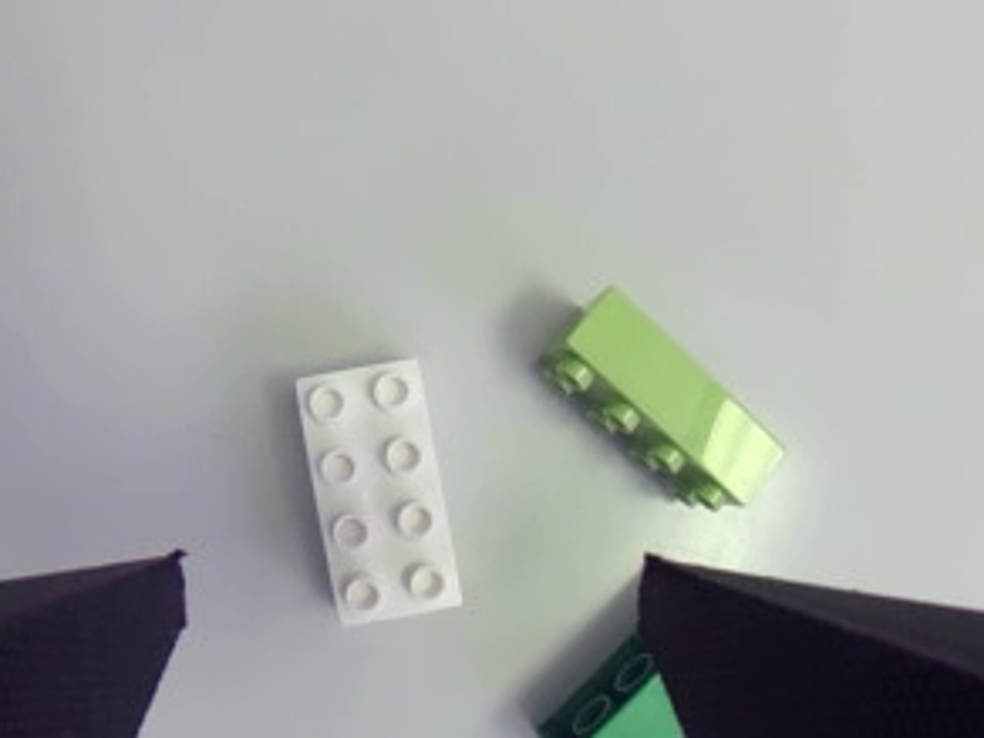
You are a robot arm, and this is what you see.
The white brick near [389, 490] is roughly 3 cm across.
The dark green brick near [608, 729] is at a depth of 17 cm.
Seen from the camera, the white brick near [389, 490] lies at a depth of 19 cm.
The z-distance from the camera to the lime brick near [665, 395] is 18 cm.
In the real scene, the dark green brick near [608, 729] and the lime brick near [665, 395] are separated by 8 cm, point to point.
